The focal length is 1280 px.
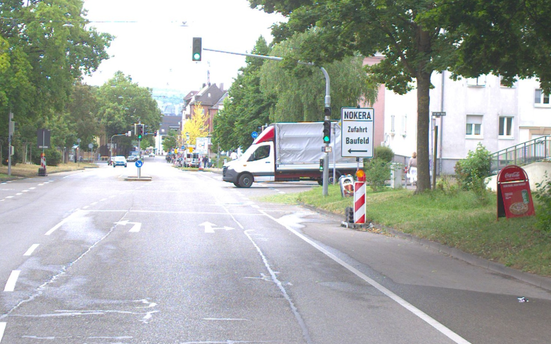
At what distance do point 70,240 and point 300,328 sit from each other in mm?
14429

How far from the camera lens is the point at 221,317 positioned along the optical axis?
13303mm

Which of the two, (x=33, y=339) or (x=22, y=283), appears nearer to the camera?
(x=33, y=339)

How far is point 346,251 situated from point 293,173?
39.3 meters

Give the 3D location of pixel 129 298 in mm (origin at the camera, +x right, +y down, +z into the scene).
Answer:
(-1712, 1473, 14914)

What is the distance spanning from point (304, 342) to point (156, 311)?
2766mm

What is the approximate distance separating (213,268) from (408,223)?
35.6ft

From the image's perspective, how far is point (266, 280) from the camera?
57.4 feet

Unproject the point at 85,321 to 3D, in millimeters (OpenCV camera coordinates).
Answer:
(-1889, 1482, 12658)

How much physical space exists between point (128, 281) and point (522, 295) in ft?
17.0

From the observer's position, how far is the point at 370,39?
4008 centimetres

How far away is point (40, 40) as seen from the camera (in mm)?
74362

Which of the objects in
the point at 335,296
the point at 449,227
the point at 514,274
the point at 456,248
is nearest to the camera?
the point at 335,296

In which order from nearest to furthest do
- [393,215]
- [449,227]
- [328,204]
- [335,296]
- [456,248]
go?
[335,296]
[456,248]
[449,227]
[393,215]
[328,204]

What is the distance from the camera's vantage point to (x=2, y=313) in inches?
521

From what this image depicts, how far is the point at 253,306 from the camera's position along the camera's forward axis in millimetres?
14230

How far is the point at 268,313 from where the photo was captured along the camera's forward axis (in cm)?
1354

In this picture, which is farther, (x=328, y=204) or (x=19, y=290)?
(x=328, y=204)

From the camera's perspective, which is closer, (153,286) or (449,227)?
(153,286)

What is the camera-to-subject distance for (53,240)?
26.0 metres

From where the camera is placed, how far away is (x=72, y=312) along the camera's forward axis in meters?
13.5

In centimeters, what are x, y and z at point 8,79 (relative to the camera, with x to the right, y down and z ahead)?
(-1479, -505, 7038)

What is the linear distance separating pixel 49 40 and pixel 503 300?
6059cm
